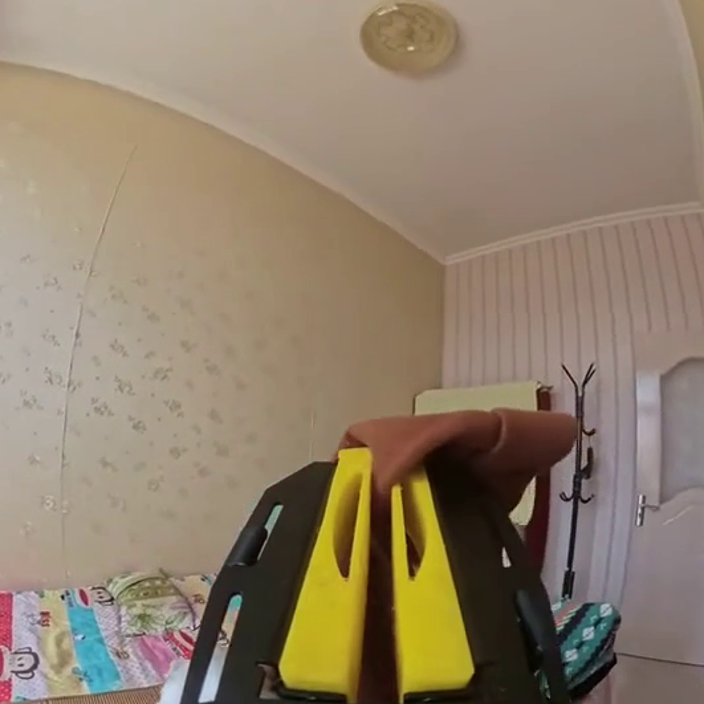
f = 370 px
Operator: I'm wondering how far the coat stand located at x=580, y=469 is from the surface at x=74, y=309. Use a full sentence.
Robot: Between the surface at x=74, y=309 and the coat stand located at x=580, y=469, the distance is 9.2 ft.
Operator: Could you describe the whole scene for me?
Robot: This is an indoor room seen from low down, with patterned wallpaper on one wall and stripes on another. A gripper in the foreground pinches a piece of brownish cloth, with colourful printed bedding at the lower left. A dark coat rack stands beside a pale door on the right.
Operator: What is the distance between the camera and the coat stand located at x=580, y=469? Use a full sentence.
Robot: The coat stand located at x=580, y=469 sits 6.3 ft from the camera.
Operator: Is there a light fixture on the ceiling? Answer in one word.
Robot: Yes
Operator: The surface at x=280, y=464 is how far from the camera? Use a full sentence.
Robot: From where the picture was taken, the surface at x=280, y=464 is about 6.5 ft away.
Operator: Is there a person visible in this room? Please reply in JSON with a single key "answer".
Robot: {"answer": "no"}
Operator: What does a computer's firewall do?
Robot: Blocks unwanted network traffic
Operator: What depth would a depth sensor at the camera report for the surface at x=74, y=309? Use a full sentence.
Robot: In camera coordinates, the surface at x=74, y=309 has a depth of 4.8 ft.
